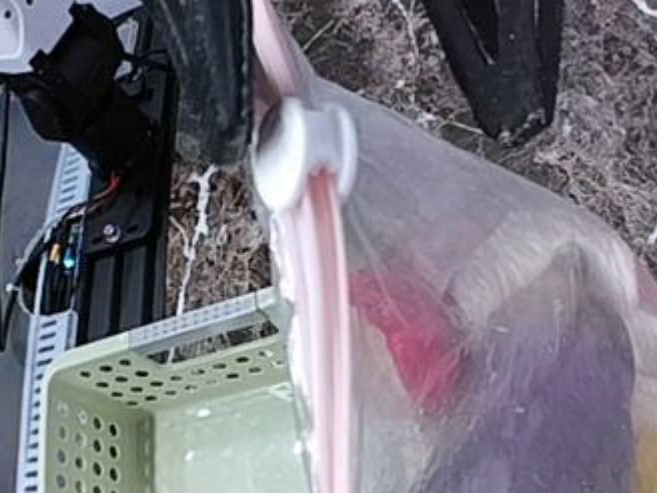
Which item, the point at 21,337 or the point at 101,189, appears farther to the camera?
the point at 101,189

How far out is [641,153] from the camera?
39.7 cm

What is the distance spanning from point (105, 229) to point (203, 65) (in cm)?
45.9

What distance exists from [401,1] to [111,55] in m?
0.240

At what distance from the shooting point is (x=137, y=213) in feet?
1.707

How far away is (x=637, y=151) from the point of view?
1.308ft

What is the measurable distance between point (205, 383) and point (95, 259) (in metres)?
0.179

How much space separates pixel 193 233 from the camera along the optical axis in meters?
0.498

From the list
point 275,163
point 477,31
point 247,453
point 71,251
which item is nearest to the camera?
point 275,163

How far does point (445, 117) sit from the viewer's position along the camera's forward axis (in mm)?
466

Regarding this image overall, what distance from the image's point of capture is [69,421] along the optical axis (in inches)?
14.68

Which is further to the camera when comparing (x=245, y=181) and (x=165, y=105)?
(x=165, y=105)

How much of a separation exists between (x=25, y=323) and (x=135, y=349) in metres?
0.212

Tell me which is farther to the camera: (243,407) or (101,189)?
(101,189)

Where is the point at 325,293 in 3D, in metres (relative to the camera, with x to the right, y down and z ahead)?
(0.000, 0.006, 0.088)

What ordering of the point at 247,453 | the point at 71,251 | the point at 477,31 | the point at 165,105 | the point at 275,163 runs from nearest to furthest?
the point at 275,163
the point at 477,31
the point at 247,453
the point at 71,251
the point at 165,105

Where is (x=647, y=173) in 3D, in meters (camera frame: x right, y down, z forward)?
(0.196, -0.044, 0.389)

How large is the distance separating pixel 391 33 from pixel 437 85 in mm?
75

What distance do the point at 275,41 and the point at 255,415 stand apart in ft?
1.101

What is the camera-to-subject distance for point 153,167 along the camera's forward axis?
54.0 cm

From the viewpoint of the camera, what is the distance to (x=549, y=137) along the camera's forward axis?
1.403 feet

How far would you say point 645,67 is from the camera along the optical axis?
0.426 meters

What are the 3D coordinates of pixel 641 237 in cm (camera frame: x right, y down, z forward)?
(18.2, -0.4, 37.1)
